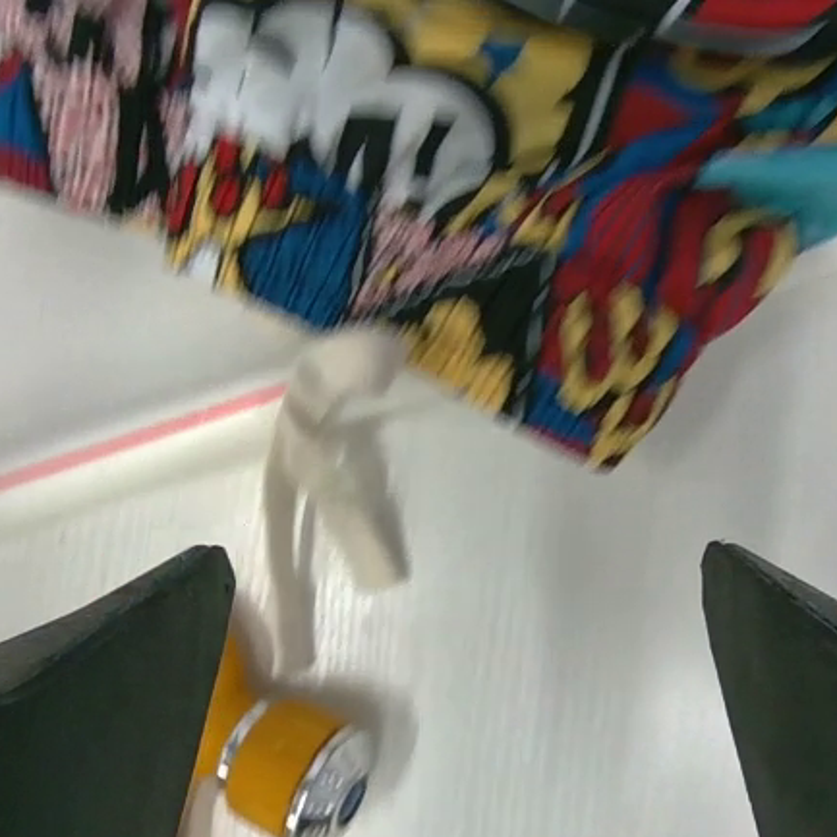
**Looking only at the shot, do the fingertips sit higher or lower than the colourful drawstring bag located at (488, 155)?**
Lower.

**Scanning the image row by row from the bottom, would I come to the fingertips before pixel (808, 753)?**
No.

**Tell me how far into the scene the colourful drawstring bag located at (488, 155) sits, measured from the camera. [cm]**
22.8 cm.

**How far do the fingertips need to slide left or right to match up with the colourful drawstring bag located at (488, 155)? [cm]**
Right by 0.6 cm.

